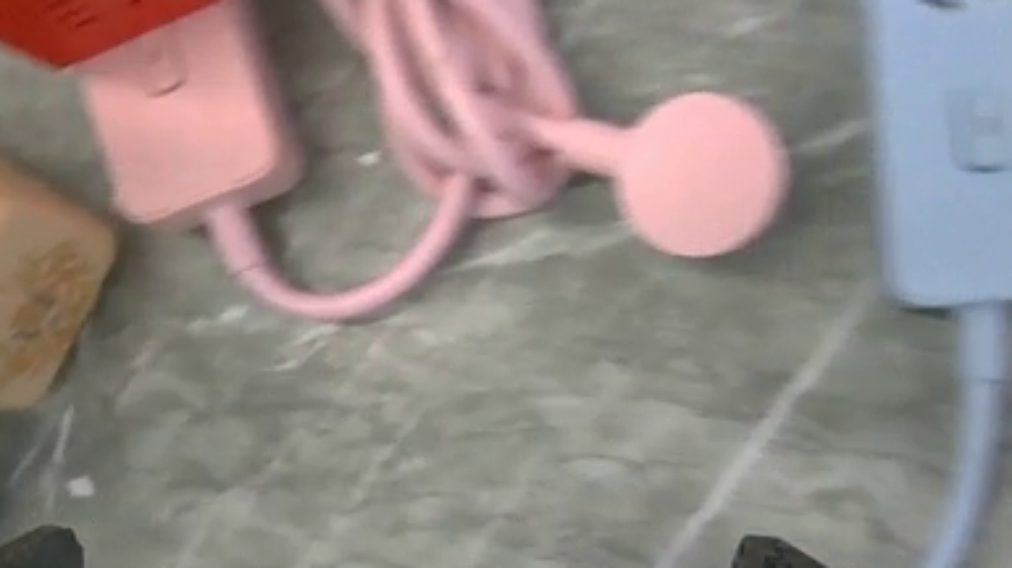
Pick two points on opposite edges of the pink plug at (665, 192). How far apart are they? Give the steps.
Actual span ≈ 3.3 cm
Endpoints: (652, 107), (675, 253)
Span in pixels = √((675 − 652)² + (253 − 107)²) = 148 px
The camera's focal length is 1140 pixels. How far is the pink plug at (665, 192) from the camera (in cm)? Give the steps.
Depth = focal length × actual span / span in pixels = 1140 × 3.3 / 148 = 25.4 cm
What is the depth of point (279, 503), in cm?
31.1
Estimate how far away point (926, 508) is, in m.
0.28
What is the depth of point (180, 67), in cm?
28.4
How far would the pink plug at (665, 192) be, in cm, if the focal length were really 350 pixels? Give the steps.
Depth = focal length × actual span / span in pixels = 350 × 3.3 / 148 = 7.8 cm
